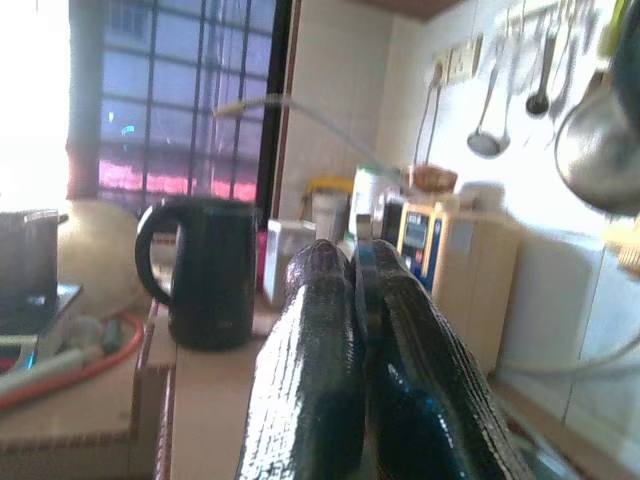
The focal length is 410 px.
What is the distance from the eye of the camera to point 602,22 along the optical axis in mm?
593

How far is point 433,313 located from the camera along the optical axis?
68 mm

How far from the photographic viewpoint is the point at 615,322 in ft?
1.757

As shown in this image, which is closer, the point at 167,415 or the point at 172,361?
the point at 167,415

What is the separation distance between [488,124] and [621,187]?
0.371 metres

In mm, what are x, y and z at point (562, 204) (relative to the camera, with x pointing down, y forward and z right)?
(-45, 627, 376)

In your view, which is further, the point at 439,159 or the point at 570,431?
the point at 439,159

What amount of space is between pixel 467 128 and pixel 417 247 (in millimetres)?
337

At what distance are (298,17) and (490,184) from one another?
754mm

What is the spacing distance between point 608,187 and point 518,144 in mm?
263

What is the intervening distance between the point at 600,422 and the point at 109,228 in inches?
36.01

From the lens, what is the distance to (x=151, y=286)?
0.648 meters

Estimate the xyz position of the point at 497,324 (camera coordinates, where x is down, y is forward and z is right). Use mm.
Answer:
(151, 667, 291)

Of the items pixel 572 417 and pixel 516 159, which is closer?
pixel 572 417

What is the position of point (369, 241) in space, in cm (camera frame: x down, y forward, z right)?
(0.2, 8.9, 1.1)

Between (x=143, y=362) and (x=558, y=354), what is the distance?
2.047 feet

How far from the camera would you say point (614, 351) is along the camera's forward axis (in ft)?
1.742

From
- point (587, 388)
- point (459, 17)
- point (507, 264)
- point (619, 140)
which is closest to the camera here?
point (619, 140)

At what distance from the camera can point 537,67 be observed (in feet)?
2.264

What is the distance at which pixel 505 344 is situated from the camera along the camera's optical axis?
2.287ft

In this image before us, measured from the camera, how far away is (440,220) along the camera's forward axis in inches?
24.31

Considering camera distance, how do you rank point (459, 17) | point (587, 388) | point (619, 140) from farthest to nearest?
point (459, 17) → point (587, 388) → point (619, 140)

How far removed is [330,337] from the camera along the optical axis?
0.061 m
